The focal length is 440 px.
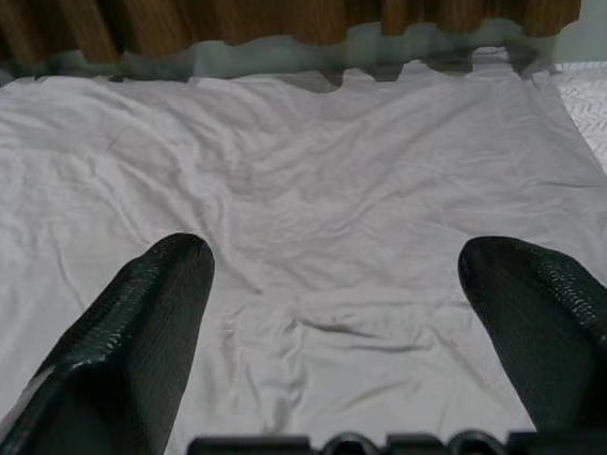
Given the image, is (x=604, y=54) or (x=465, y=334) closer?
(x=465, y=334)

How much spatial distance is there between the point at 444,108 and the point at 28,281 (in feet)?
2.268

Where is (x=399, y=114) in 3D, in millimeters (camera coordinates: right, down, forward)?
(173, -204, 771)

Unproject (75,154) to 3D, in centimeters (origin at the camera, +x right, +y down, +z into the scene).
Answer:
(-41.1, -13.1, 78.6)

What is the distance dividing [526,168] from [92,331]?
0.643 m

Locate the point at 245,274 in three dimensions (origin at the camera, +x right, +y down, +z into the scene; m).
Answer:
(-0.067, 0.055, 0.506)

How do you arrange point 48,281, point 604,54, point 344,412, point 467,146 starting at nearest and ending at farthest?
point 344,412 → point 48,281 → point 467,146 → point 604,54

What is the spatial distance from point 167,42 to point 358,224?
2.177 ft

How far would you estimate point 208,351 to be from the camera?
0.379 meters

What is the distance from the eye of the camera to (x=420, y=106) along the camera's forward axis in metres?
0.781

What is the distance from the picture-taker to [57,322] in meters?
0.478

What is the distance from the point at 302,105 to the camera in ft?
2.801

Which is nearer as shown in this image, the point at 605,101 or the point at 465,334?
the point at 465,334

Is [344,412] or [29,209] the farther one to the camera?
[29,209]

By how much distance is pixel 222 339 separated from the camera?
1.280 feet

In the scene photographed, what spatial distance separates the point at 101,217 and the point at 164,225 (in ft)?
0.345

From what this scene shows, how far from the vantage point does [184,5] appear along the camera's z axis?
0.932 metres

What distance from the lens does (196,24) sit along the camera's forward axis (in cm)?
96.4

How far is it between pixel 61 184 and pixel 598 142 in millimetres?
859

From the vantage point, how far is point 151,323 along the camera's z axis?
68 mm

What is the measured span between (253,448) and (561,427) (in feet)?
0.166

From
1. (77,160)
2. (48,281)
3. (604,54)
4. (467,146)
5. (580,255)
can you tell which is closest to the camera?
(580,255)

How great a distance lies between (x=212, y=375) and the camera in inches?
14.11
